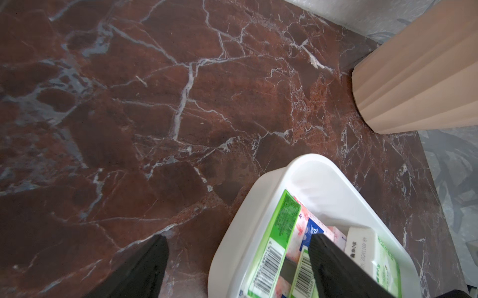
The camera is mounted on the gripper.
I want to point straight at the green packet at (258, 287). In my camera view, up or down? down
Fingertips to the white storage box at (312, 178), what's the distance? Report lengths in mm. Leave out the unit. 116
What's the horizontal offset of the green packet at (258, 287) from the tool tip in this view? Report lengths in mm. right by 13
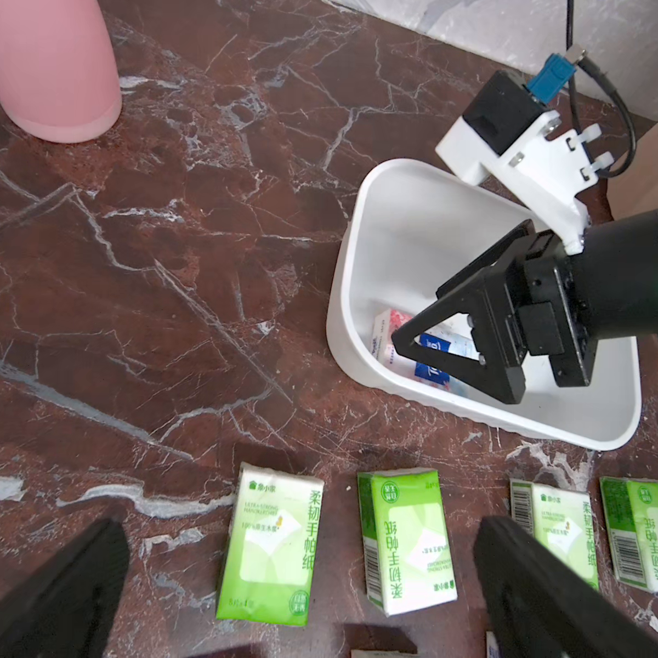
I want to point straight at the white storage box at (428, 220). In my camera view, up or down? up
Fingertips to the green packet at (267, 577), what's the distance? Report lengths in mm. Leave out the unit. 138
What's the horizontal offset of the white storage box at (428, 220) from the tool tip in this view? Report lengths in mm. right by 107
